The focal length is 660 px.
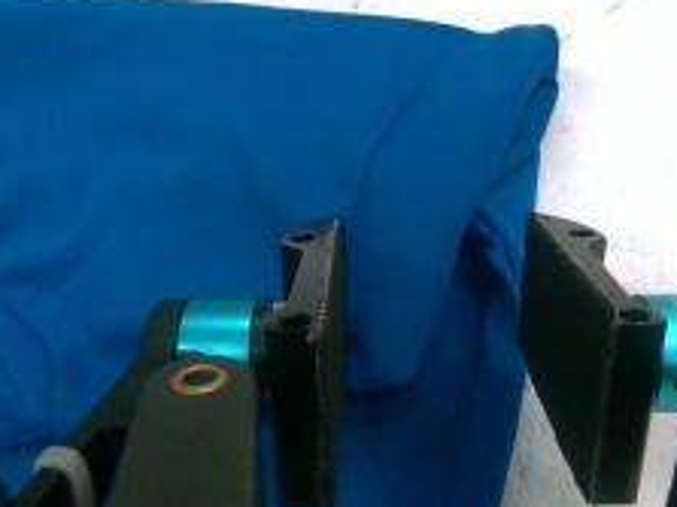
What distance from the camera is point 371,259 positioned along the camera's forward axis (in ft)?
0.397

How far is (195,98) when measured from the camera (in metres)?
0.172

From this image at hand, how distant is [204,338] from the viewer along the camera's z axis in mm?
82

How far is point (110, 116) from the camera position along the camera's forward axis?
17.9 cm

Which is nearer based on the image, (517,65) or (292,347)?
(292,347)

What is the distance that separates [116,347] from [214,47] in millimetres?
86

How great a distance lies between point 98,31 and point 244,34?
4.9cm

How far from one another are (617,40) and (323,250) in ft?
0.354

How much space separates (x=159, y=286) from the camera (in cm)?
14.2

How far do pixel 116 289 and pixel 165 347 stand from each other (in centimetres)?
7.1

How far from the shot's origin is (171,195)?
16.0cm

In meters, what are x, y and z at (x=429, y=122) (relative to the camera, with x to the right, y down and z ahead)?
(0.018, -0.026, 0.131)

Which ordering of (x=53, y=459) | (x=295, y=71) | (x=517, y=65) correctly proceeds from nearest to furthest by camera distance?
(x=53, y=459) → (x=517, y=65) → (x=295, y=71)

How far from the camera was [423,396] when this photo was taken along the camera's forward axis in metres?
0.108

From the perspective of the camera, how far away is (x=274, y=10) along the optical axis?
0.177 meters

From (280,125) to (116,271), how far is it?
5.0cm

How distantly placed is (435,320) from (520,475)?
31 mm

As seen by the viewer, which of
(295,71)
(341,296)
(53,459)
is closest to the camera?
(53,459)

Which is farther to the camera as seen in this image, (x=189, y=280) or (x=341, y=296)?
(x=189, y=280)

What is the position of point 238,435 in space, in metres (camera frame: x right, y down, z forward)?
(-0.009, 0.017, 0.061)

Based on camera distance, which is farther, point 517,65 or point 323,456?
point 517,65

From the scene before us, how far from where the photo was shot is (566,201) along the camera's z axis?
0.137m

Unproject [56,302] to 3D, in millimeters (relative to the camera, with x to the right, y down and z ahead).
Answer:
(-64, 11, 152)
